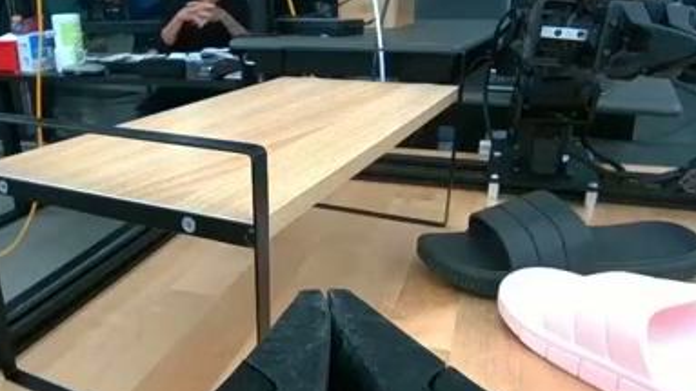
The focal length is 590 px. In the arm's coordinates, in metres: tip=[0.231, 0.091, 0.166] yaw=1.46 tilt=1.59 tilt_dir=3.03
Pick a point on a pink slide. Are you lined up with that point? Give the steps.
Pink slide: pixel (673, 340)
Going straight down, the gripper lands: below the picture
Offset right in the picture ≈ 0.229 m
Offset up in the picture ≈ 0.208 m
Picture right, in the arm's axes = (cos(yaw), sin(yaw)) = (cos(1.46), sin(1.46)) = (0.111, 0.994)
Picture up, in the arm's axes = (-sin(yaw), cos(yaw)) = (-0.994, 0.111)
Move = offset right * picture right + offset up * picture up = 0.229 * (0.111, 0.994) + 0.208 * (-0.994, 0.111) = (-0.181, 0.251) m
Target = tip + move = (0.231, 0.091) + (-0.181, 0.251) = (0.050, 0.342) m
Distance to move = sqrt((-0.181)^2 + 0.251^2) = 0.309 m
Lined up (within 0.02 m)? 0.309 >= 0.02, so no
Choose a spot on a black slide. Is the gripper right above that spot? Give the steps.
Black slide: pixel (560, 242)
Going straight down, the gripper lands: below the picture
Offset right in the picture ≈ 0.218 m
Offset up in the picture ≈ 0.334 m
Picture right, in the arm's axes = (cos(yaw), sin(yaw)) = (cos(1.46), sin(1.46)) = (0.111, 0.994)
Picture up, in the arm's axes = (-sin(yaw), cos(yaw)) = (-0.994, 0.111)
Move = offset right * picture right + offset up * picture up = 0.218 * (0.111, 0.994) + 0.334 * (-0.994, 0.111) = (-0.308, 0.254) m
Target = tip + move = (0.231, 0.091) + (-0.308, 0.254) = (-0.077, 0.345) m
Distance to move = sqrt((-0.308)^2 + 0.254^2) = 0.399 m
Lined up (within 0.02 m)? 0.399 >= 0.02, so no
